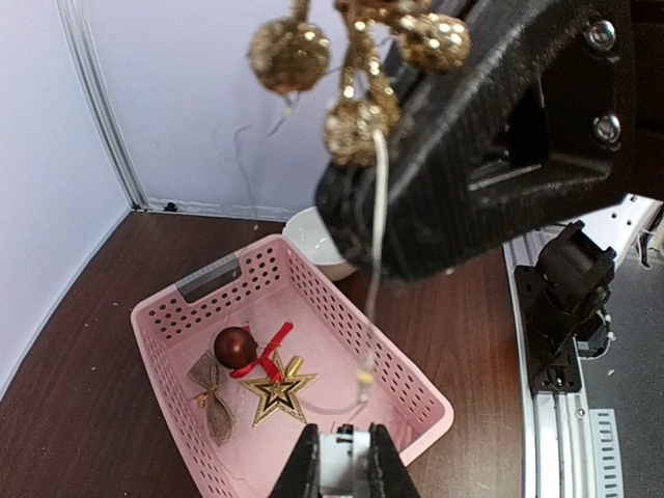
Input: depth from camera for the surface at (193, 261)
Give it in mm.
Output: 516 mm
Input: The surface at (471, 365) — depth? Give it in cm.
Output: 37.6 cm
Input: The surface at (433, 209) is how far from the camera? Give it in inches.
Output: 1.7 in
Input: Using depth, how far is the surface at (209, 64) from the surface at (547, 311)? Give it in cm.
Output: 58.0 cm
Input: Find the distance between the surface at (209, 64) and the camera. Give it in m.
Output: 0.454 m
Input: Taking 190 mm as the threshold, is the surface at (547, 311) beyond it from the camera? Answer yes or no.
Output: yes
